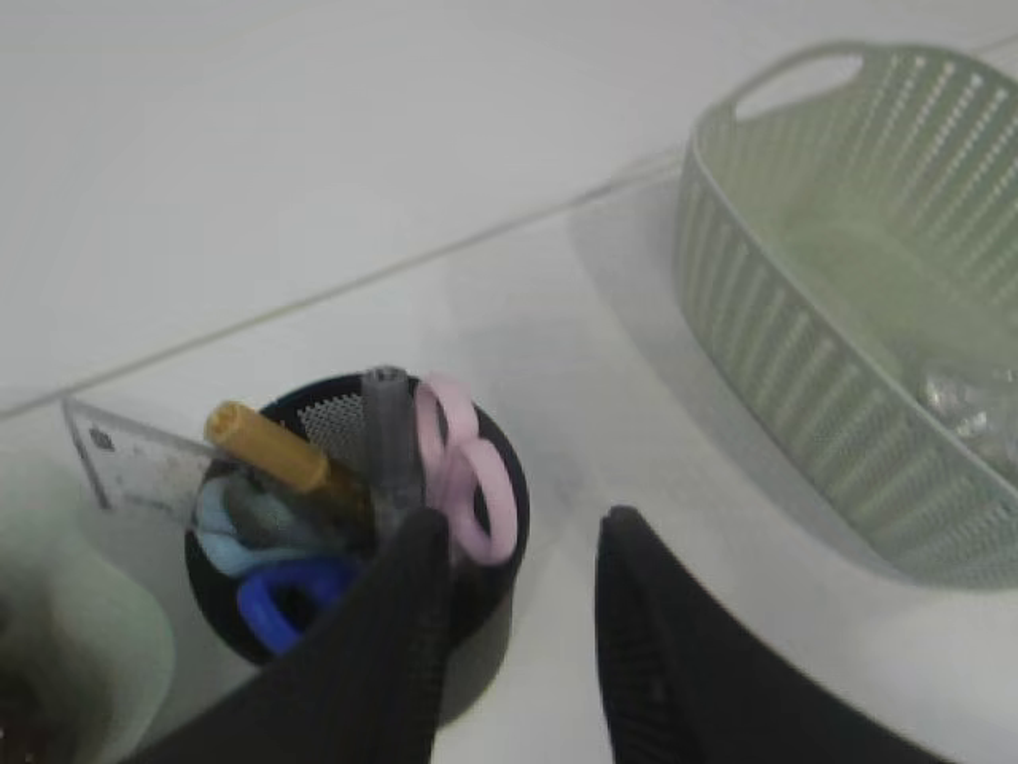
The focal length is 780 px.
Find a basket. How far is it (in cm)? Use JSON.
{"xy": [794, 319], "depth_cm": 26.1}
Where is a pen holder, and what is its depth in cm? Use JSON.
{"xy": [477, 611], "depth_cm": 18.4}
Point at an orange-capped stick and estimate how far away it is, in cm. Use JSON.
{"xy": [271, 456], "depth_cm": 19.4}
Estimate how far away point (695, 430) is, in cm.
32.7
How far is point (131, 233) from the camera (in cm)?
37.7
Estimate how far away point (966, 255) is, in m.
0.36
